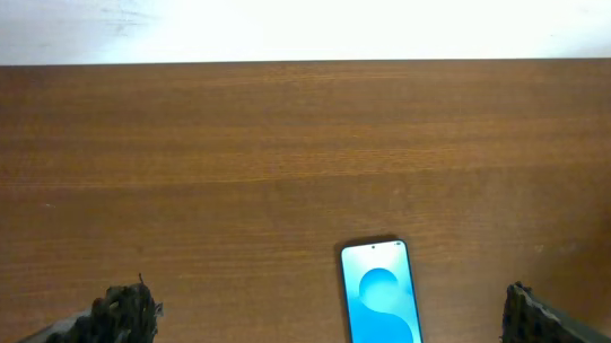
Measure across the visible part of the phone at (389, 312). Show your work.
Actual size ≈ 7.5 cm
Edges: (348, 318), (416, 309)
Size in the image = √((416 - 348)² + (318 - 309)²) = 69 px
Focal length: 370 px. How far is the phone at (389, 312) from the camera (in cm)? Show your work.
Distance from the camera = focal length · actual size / size in the image = 370 · 7.5 / 69 = 40.2 cm
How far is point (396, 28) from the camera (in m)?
0.408
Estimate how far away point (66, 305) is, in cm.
36.6
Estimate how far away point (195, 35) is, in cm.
39.0
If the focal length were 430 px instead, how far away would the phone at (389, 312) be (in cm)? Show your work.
Distance from the camera = focal length · actual size / size in the image = 430 · 7.5 / 69 = 46.7 cm
